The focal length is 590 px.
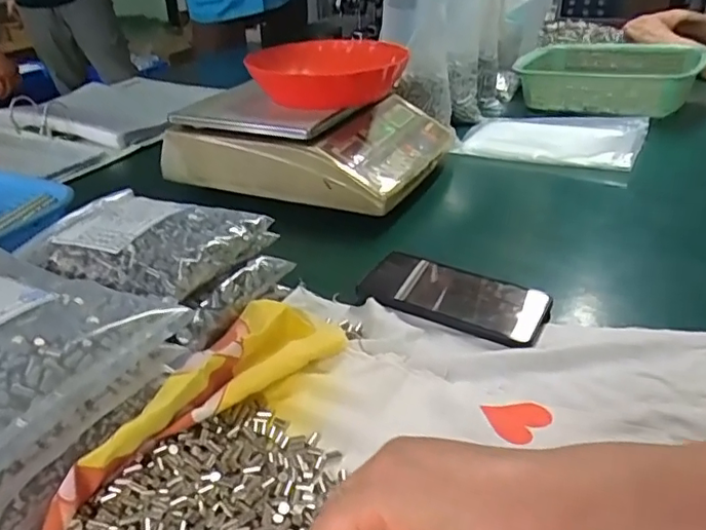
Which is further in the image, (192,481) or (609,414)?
(609,414)

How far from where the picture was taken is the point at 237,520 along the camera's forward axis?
33.8 cm

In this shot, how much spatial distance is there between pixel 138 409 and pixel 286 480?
0.110 meters

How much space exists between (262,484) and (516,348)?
0.218m

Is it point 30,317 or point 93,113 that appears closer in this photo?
point 30,317

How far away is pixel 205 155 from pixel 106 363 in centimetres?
43.3

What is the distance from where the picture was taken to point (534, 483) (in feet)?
0.793

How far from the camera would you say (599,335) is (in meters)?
0.486

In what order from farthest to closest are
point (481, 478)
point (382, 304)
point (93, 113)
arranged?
1. point (93, 113)
2. point (382, 304)
3. point (481, 478)

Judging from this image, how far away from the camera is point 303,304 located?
21.08 inches

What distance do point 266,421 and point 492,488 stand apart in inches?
8.51

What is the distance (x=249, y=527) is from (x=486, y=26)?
37.90 inches

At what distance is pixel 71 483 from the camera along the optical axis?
1.101 feet

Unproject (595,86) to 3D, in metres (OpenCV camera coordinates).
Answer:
(0.406, -0.298, 0.993)

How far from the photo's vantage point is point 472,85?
101.1 centimetres

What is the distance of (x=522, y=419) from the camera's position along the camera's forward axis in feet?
1.347

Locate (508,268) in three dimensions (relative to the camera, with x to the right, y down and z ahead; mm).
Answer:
(160, 4, 610)

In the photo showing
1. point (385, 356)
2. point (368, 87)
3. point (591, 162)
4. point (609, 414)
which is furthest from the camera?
point (591, 162)

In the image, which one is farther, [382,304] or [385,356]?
[382,304]

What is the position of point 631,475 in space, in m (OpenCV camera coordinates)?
(0.119, 0.090, 0.254)

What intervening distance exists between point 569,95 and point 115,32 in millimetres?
2261

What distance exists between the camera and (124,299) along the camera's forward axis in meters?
0.393

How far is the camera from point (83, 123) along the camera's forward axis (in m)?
0.994
